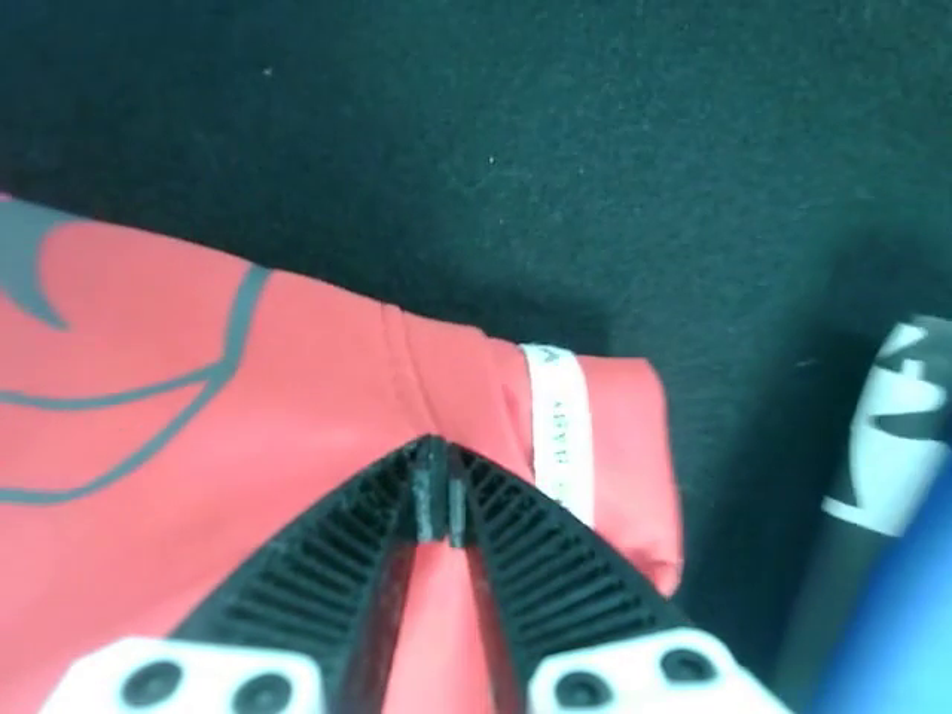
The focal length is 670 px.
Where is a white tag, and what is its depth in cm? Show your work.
Position in the image: (563, 454)
Opposite edges: (533, 438), (591, 432)
Size in pixels = sqrt((591 - 533)^2 + (438 - 432)^2) = 58 px
Actual size ≈ 1.2 cm
Depth = focal length * actual size / size in pixels = 670 * 1.2 / 58 = 13.9 cm
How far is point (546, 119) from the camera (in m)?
0.15
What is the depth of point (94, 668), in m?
0.07
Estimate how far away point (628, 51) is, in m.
0.15
